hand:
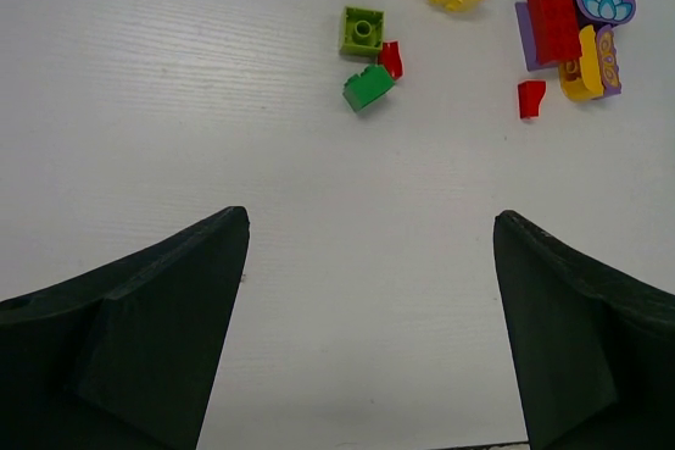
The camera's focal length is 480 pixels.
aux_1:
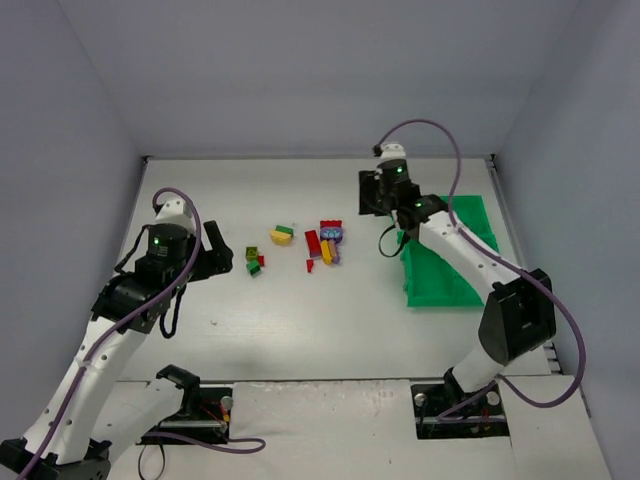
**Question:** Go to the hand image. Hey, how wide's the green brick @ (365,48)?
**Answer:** 34 mm

